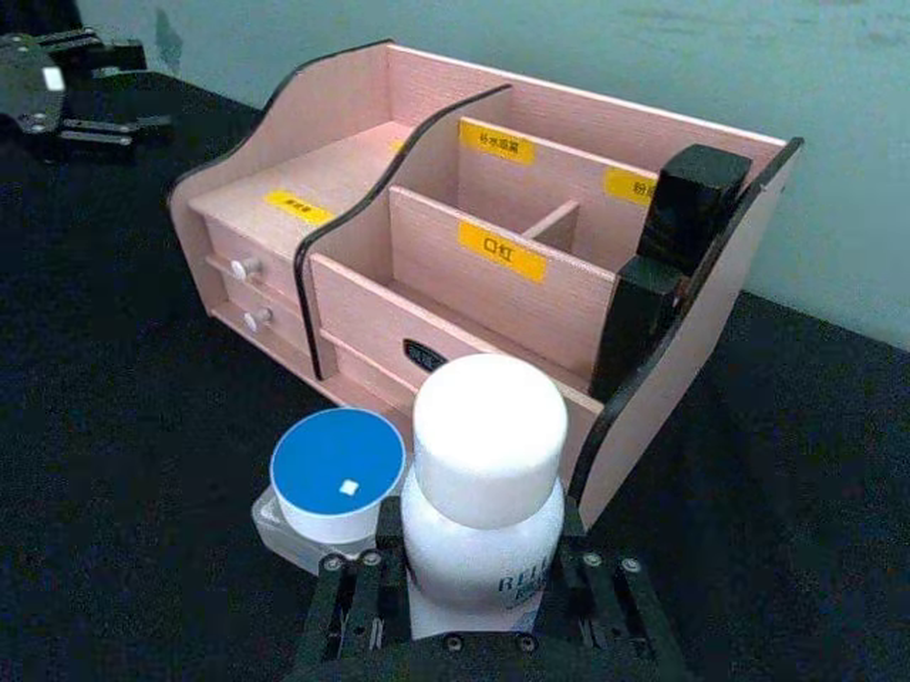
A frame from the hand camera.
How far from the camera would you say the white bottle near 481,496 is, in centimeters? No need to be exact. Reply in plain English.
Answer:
Estimated at 12 cm.
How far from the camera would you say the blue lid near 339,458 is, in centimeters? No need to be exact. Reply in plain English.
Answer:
Estimated at 22 cm.
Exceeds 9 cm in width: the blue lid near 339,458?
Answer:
no
